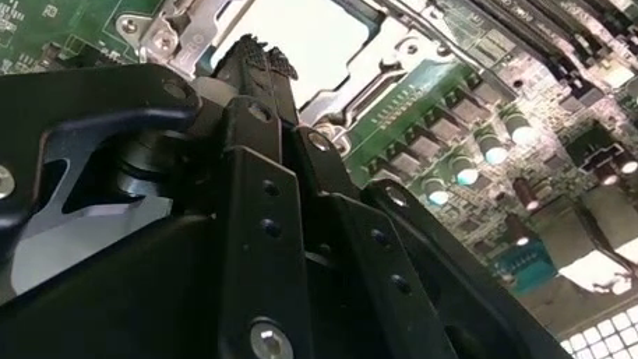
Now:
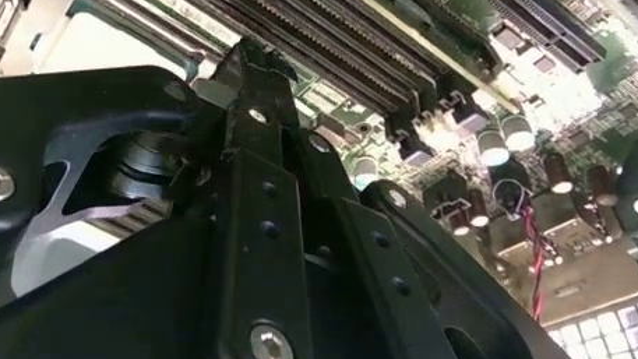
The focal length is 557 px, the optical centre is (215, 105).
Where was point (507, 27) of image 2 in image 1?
out of view
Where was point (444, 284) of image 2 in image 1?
on the gripper
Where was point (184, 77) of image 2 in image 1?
[368, 36]
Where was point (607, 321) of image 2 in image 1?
out of view
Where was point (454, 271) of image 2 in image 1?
on the gripper
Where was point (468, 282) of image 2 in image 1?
on the gripper
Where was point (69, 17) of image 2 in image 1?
out of view
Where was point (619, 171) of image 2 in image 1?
out of view
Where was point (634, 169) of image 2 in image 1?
out of view
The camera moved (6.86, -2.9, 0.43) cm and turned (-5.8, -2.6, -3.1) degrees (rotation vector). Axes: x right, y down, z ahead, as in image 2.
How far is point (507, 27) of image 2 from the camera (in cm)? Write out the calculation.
Match in image 1: out of view, so can't triangulate
Depth by eye ≈ 15.0 cm
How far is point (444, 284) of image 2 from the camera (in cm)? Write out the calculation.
Match in image 1: it moves with the camera, so can't triangulate
Depth by eye ≈ 9.9 cm
